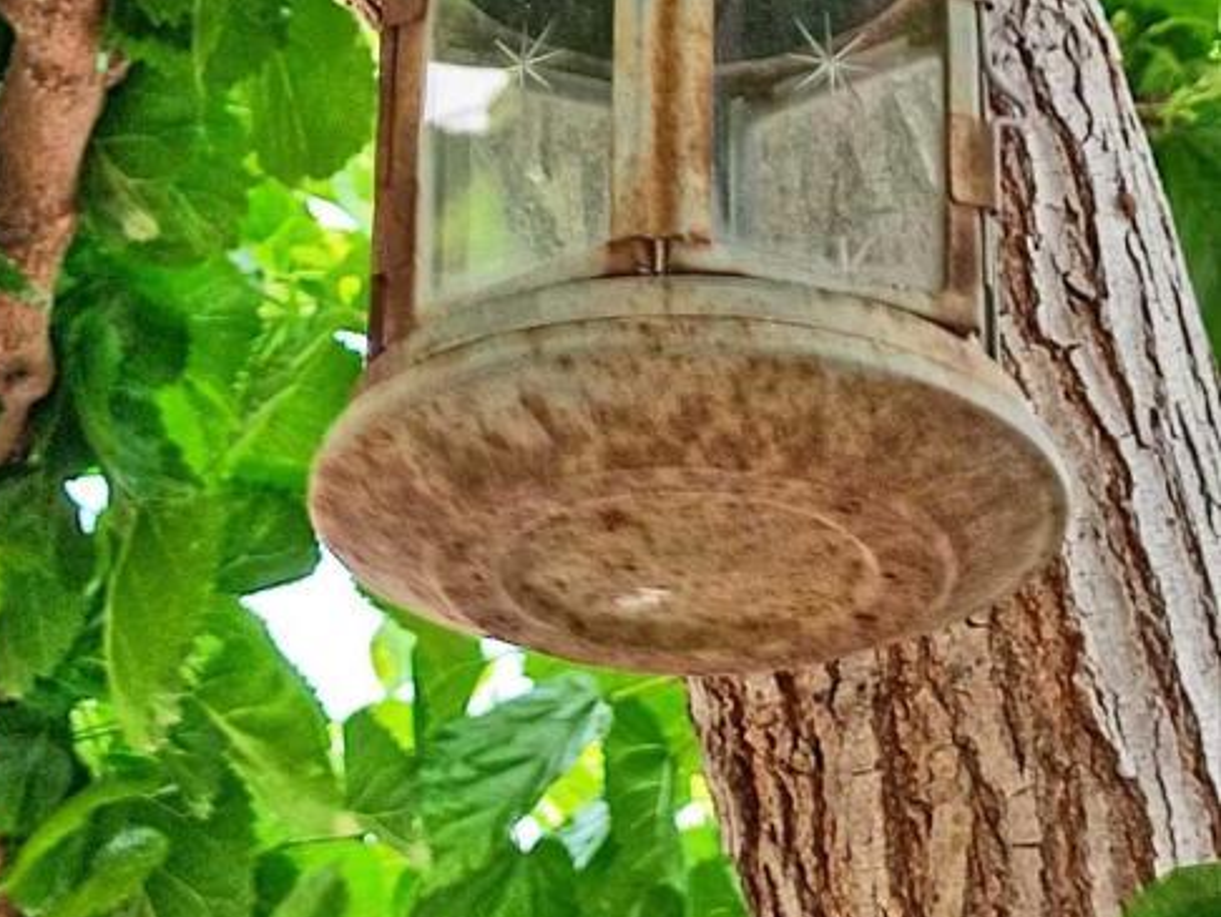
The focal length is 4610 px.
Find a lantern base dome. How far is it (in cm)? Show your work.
Pixel: (689, 473)
Endpoints: (320, 466), (1058, 481)
Size in the image = sqrt((1058 - 320)^2 + (481 - 466)^2) = 738 px
True size ≈ 13.6 cm
Depth = focal length * true size / size in the image = 4610 * 13.6 / 738 = 85.0 cm
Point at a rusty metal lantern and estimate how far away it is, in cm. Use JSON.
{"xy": [684, 119], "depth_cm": 83.8}
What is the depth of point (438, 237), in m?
0.89
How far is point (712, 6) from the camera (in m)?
0.85
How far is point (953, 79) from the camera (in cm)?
88.5
